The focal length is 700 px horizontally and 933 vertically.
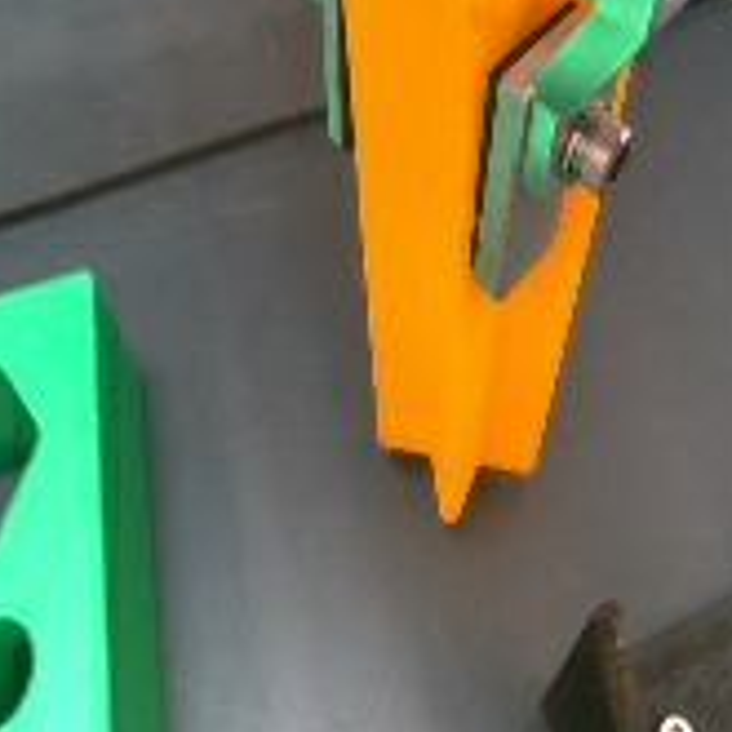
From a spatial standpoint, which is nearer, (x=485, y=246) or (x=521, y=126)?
(x=521, y=126)

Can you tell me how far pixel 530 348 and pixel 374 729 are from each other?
105 millimetres

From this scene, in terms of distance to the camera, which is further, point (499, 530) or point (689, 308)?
point (689, 308)

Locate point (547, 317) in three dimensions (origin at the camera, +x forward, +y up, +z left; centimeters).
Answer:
(17.4, 0.9, -4.6)

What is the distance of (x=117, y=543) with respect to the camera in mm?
209

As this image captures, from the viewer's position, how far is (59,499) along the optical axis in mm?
202

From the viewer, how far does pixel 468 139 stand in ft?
0.45

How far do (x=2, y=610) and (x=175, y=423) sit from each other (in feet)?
0.28

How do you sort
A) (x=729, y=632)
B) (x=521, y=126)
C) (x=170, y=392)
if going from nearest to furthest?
(x=521, y=126) → (x=729, y=632) → (x=170, y=392)

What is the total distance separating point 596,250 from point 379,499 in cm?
12.2

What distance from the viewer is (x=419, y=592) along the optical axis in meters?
0.24

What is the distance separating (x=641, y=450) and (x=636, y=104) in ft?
0.45

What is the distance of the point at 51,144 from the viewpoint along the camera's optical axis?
0.982ft

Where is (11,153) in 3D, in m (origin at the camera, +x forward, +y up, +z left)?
(0.297, 0.069, 0.151)

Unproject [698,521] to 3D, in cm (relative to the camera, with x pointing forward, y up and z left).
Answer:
(24.0, -4.1, -11.6)

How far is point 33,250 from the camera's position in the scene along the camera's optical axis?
0.30 metres

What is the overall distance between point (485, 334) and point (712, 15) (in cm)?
25.3

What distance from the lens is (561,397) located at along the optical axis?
262mm

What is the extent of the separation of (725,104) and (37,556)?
1.036 feet

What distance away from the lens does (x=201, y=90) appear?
1.003ft

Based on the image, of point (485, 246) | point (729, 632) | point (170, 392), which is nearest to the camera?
point (485, 246)

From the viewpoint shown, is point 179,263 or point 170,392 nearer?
point 170,392

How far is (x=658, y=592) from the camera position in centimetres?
23.1
